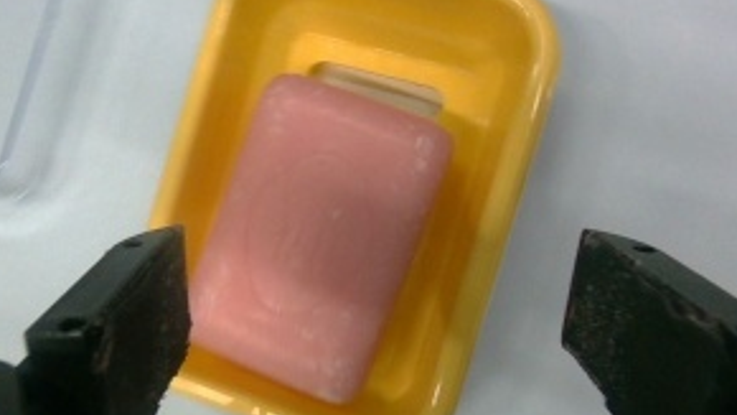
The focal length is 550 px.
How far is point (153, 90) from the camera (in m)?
0.193
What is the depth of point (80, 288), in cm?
7.6
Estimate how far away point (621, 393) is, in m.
0.086
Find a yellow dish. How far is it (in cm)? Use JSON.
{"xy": [433, 24], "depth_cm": 15.6}
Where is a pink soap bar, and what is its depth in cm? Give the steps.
Pixel: (298, 276)
Edges: (262, 373), (366, 99)
Size in the image = sqrt((366 - 262)**2 + (373 - 99)**2) = 293 px
Physical size ~ 7.5 cm
Distance from the camera = focal length * physical size / size in the image = 550 * 7.5 / 293 = 14.1 cm
